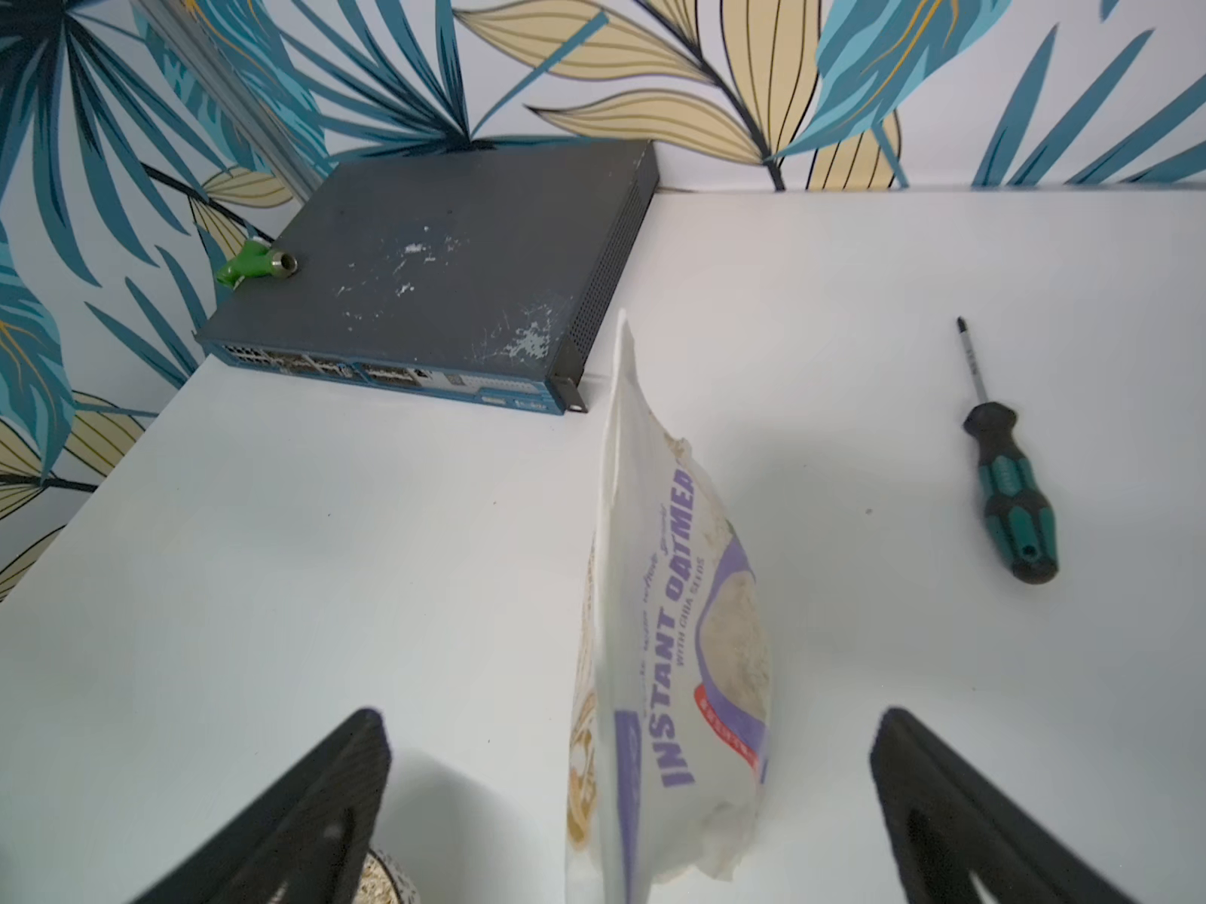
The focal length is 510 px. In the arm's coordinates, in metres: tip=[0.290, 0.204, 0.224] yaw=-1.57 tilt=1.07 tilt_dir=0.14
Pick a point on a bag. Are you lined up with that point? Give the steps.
Bag: at (671, 688)
Going straight down, the gripper lands at: (676, 757)
Error right in the image ≈ -0.001 m
Error up in the image ≈ 0.017 m
Image right, in the arm's axes = (cos(yaw), sin(yaw)) = (cos(-1.57), sin(-1.57)) = (0.001, -1.000)
Image up, in the arm's axes = (-sin(yaw), cos(yaw)) = (1.000, 0.001)
Move = error right · image right + error up · image up = -0.001 · (0.001, -1.000) + 0.017 · (1.000, 0.001) = (0.017, 0.001) m
New position = tip + move = (0.290, 0.204) + (0.017, 0.001) = (0.307, 0.205) m
Length of the move = √(0.017² + 0.001²) = 0.017 m
Lined up (within 0.02 m)? 0.017 < 0.02, so yes
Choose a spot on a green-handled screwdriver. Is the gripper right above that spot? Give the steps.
Green-handled screwdriver: at (1018, 513)
Going straight down, the gripper lands at: (676, 757)
Error right in the image ≈ 0.166 m
Error up in the image ≈ 0.112 m
Image right, in the arm's axes = (cos(yaw), sin(yaw)) = (cos(-1.57), sin(-1.57)) = (0.001, -1.000)
Image up, in the arm's axes = (-sin(yaw), cos(yaw)) = (1.000, 0.001)
Move = error right · image right + error up · image up = 0.166 · (0.001, -1.000) + 0.112 · (1.000, 0.001) = (0.112, -0.166) m
New position = tip + move = (0.290, 0.204) + (0.112, -0.166) = (0.402, 0.038) m
Length of the move = √(0.112² + (-0.166)²) = 0.200 m
Lined up (within 0.02 m)? 0.200 ≥ 0.02, so no
